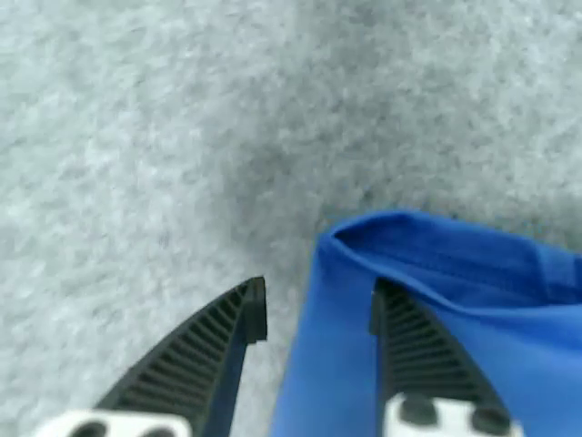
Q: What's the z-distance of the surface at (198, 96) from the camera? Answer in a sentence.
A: Its depth is about 13.7 cm.
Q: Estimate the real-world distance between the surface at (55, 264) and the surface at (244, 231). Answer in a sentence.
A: I'd say 6.7 cm.
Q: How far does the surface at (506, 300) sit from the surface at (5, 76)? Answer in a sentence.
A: I get 18.1 cm.
